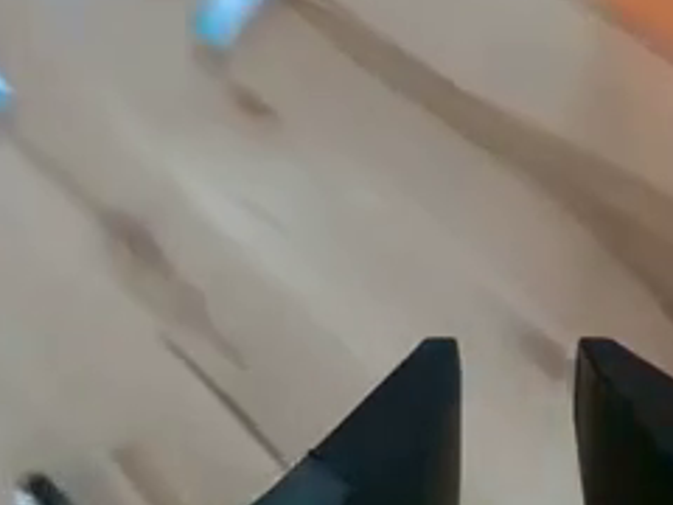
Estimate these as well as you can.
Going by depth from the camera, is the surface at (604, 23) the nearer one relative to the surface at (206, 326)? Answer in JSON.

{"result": true}

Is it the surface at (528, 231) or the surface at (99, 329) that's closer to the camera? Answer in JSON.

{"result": "surface at (528, 231)"}

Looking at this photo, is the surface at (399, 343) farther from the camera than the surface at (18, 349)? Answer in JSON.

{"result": false}

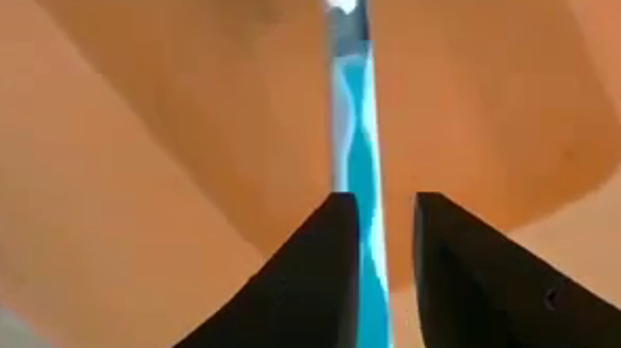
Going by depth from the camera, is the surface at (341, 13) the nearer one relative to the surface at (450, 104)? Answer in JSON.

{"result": true}

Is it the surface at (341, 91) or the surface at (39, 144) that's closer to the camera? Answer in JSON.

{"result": "surface at (341, 91)"}

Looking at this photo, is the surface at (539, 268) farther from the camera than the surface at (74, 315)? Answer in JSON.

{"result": false}

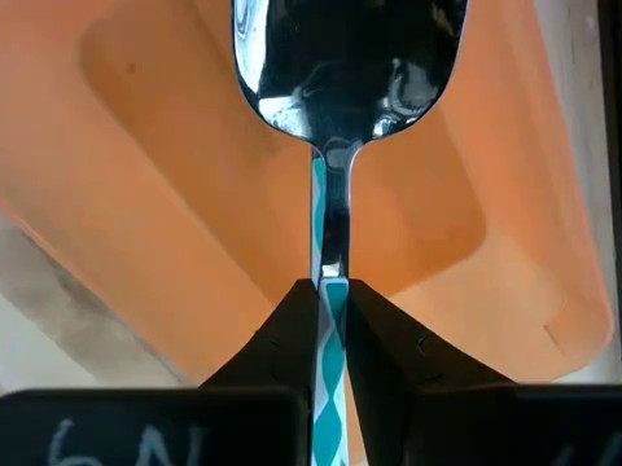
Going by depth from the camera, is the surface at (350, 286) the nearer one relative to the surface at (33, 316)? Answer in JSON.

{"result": true}

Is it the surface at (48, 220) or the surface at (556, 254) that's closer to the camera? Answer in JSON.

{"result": "surface at (48, 220)"}

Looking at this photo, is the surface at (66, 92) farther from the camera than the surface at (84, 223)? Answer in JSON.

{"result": false}

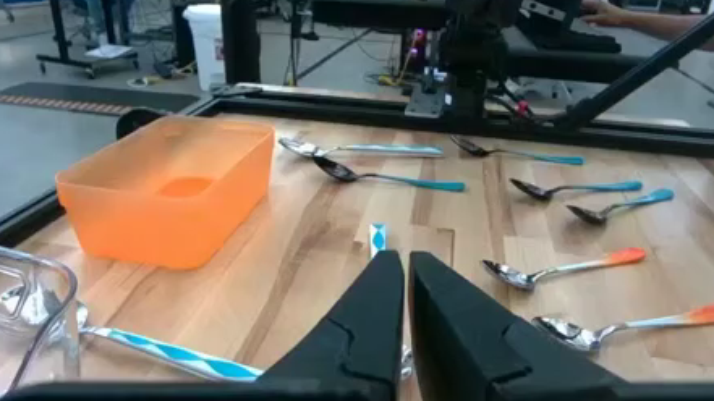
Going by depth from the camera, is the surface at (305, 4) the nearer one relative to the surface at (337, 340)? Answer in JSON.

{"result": false}

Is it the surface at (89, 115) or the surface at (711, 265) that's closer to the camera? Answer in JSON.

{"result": "surface at (711, 265)"}

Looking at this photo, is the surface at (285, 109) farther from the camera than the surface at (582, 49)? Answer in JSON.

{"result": false}

